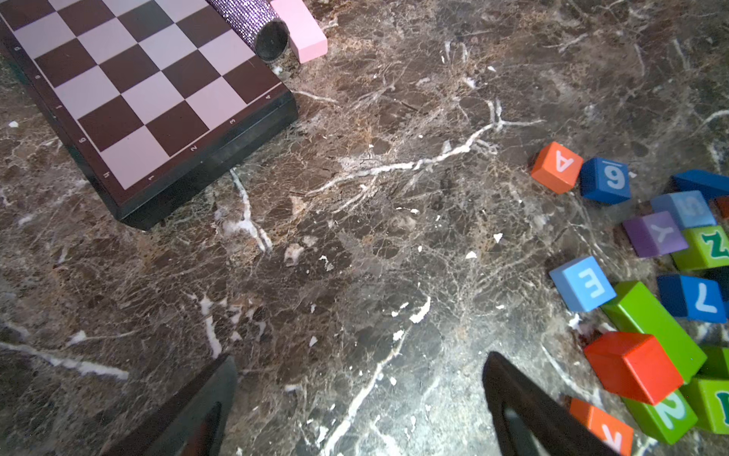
1. How about the blue cube at pixel <586, 290>, does it exceed 50mm across? (Y/N)
N
2. Which is further off, the pink block at pixel <307, 38> or the blue cube at pixel <586, 290>?
pink block
